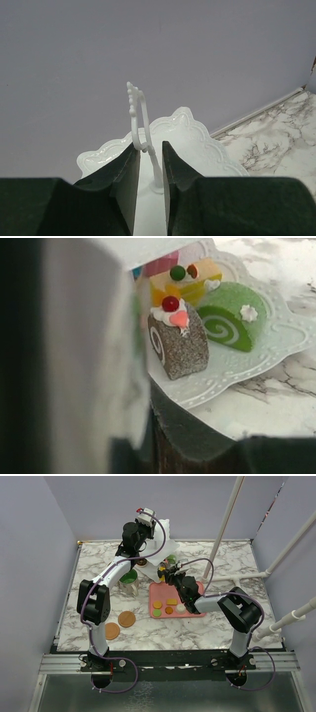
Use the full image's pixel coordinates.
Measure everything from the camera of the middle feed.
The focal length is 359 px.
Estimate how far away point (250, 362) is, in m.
0.31
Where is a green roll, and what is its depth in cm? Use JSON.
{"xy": [231, 319], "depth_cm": 29.2}
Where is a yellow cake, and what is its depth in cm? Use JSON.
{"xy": [185, 279], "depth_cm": 33.1}
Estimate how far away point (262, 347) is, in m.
0.31
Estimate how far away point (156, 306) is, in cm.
30.2
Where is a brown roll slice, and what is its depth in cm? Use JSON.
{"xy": [178, 344], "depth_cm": 28.0}
